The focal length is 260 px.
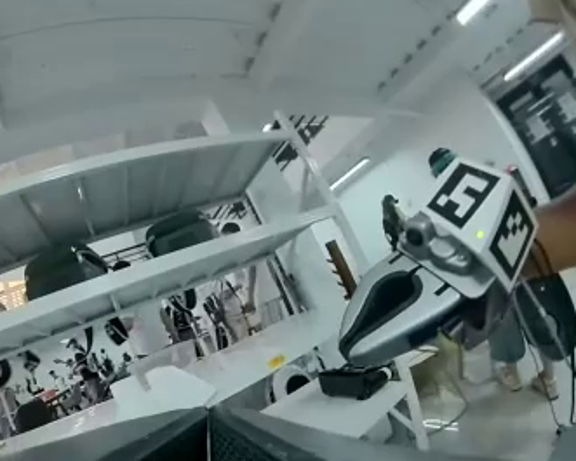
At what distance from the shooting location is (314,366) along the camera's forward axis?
1.55 meters

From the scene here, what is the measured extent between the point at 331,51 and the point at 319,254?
2006mm

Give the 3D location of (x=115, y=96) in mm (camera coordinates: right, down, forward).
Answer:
(-1065, -962, 1465)

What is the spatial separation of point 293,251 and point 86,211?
111.2 cm

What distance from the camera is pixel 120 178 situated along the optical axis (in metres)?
0.92

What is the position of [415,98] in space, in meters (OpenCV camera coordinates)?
(1.888, -1.914, 3.807)

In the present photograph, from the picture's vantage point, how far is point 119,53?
4.373ft

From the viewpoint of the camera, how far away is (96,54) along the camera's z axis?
48.74 inches

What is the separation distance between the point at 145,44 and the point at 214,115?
67.2cm

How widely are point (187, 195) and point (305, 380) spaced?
1361 mm

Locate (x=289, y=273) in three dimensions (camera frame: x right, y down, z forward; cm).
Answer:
(1.6, 26.6, 164.9)

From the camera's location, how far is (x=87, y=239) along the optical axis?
1132 millimetres

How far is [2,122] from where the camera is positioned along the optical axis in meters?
0.95

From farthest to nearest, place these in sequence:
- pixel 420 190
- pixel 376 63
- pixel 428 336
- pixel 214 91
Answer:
pixel 420 190, pixel 376 63, pixel 214 91, pixel 428 336

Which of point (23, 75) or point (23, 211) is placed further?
point (23, 75)

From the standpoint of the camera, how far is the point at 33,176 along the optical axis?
598 millimetres

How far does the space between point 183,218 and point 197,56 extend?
4.595 ft

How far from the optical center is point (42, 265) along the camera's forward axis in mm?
702

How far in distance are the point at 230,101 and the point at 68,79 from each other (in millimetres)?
1153

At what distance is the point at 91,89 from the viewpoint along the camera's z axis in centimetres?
139.5

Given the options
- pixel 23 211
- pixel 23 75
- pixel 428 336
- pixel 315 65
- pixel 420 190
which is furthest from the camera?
pixel 420 190

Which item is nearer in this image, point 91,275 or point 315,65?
point 91,275
